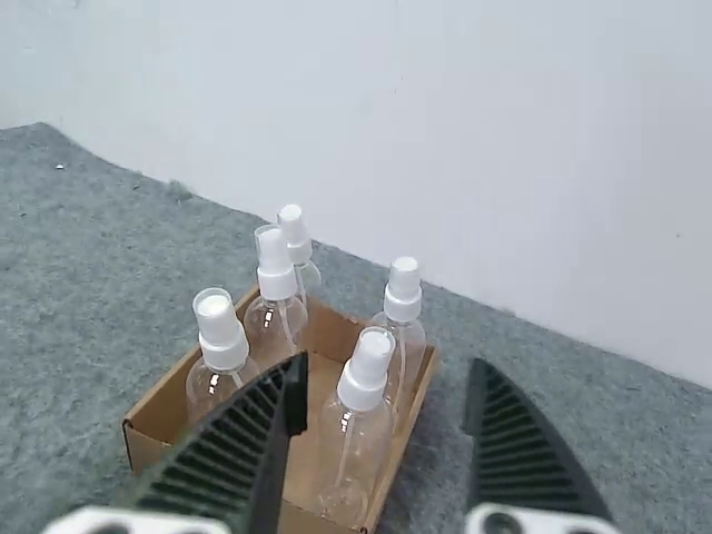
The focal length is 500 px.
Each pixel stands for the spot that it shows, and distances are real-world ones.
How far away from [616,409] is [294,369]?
1.192 feet

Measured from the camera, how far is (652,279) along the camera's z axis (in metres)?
0.43

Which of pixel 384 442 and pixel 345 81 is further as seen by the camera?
pixel 345 81

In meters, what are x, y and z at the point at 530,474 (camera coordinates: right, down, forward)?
(0.029, 0.036, 0.088)

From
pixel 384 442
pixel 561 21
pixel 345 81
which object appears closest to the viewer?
pixel 384 442

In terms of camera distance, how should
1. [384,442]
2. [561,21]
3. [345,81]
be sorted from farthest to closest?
[345,81] → [561,21] → [384,442]

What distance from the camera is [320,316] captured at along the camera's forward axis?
0.40 metres

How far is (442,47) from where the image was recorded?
41.3 cm

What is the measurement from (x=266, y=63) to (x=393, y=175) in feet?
0.54

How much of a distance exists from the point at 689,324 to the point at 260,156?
0.44 meters

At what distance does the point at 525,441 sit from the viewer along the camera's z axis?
95 millimetres

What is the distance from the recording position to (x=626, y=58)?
1.189 ft

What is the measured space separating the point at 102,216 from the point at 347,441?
0.42 m

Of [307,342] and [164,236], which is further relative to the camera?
[164,236]

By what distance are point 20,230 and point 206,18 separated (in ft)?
0.92

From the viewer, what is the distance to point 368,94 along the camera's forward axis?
1.510ft

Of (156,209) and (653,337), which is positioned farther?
(156,209)

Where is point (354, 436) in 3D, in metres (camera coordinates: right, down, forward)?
(-0.006, 0.089, 0.264)

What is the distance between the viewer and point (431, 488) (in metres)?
0.32

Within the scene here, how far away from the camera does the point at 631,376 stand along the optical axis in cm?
42.5

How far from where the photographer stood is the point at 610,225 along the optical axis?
427 millimetres

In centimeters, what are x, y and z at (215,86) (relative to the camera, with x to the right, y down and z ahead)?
(-15.8, -19.0, 52.6)

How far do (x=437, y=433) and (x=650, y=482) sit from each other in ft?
0.49
